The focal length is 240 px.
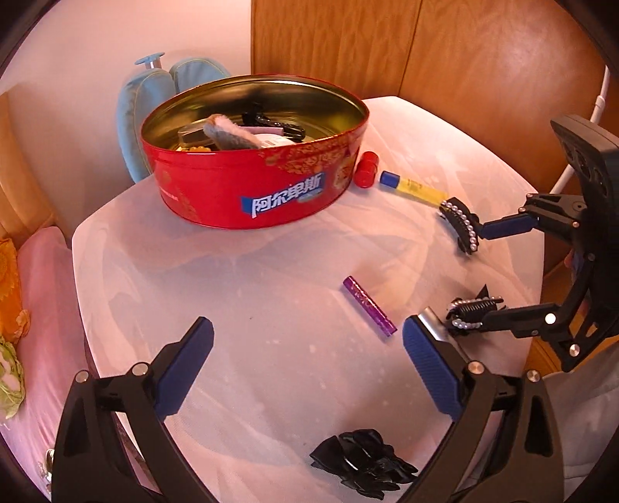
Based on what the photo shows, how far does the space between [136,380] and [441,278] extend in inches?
9.58

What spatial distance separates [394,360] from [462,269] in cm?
13.1

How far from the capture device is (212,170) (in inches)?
6.40

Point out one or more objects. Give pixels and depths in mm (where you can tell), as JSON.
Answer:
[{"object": "black bow clip", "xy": [366, 466]}, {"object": "red tin", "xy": [255, 182], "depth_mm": 177}, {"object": "red cap", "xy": [366, 168], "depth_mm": 254}, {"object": "white table", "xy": [163, 248], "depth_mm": 203}, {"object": "purple tube", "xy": [370, 308], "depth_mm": 180}, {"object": "yellow tube", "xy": [416, 190], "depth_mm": 262}]

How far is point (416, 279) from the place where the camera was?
20.5 centimetres

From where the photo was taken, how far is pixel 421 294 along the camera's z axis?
0.196 meters

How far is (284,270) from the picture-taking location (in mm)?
201

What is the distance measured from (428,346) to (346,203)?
0.195 meters

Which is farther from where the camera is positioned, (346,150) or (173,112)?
(173,112)

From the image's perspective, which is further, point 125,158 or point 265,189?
point 125,158

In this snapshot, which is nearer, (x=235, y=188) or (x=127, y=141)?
(x=235, y=188)

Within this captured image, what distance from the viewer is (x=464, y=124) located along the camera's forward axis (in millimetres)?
463

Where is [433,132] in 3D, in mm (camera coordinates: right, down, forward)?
(274, -264, 414)

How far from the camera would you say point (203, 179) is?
0.562ft

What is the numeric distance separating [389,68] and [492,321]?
0.701 metres

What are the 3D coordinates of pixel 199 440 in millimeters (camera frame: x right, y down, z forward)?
(-76, 132, 116)

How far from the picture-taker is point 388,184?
0.269 meters

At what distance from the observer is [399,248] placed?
0.224 meters
